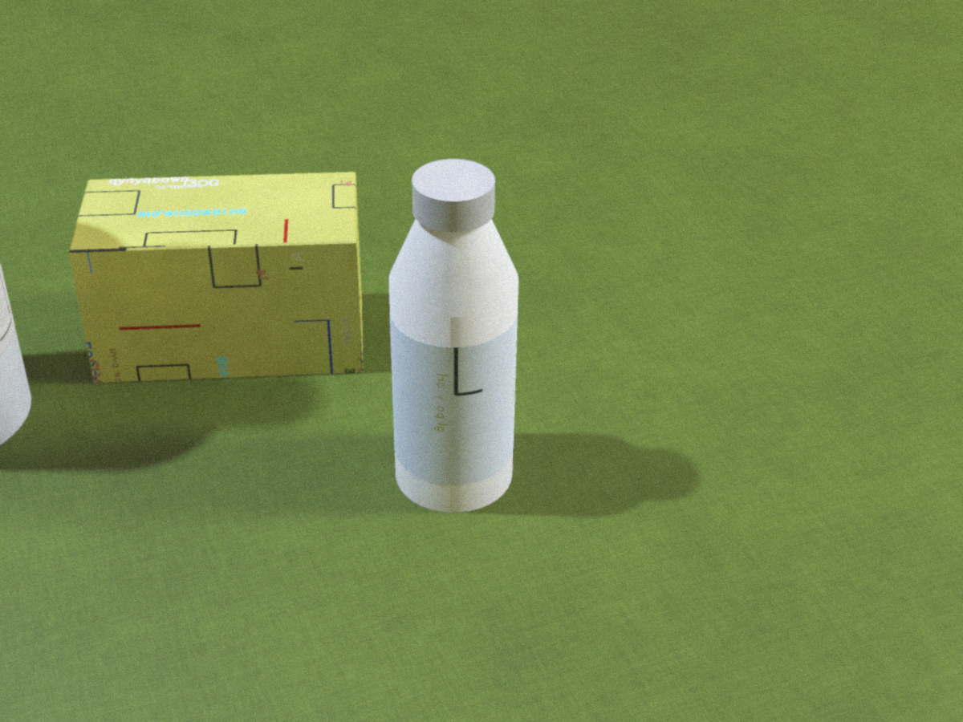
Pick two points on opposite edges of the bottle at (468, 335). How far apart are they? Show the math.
True span: about 4.8 cm
Edge pixels: (391, 335), (516, 335)
Apparent span = 516 - 391 = 125 px
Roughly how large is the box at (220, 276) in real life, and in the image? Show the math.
True span: about 12.2 cm
Edge pixels: (74, 282), (360, 271)
Apparent span = sqrt((360 - 74)^2 + (282 - 271)^2) = 286 px
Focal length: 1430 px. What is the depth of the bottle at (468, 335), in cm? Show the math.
Depth = focal length * true span / apparent span = 1430 * 4.8 / 125 = 54.9 cm
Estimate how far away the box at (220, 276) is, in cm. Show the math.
Depth = focal length * true span / apparent span = 1430 * 12.2 / 286 = 61.0 cm
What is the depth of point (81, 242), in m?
0.610
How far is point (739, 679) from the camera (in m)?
0.517
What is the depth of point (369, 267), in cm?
72.6
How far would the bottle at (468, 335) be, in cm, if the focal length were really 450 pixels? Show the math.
Depth = focal length * true span / apparent span = 450 * 4.8 / 125 = 17.3 cm
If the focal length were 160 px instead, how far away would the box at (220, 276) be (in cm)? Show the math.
Depth = focal length * true span / apparent span = 160 * 12.2 / 286 = 6.8 cm
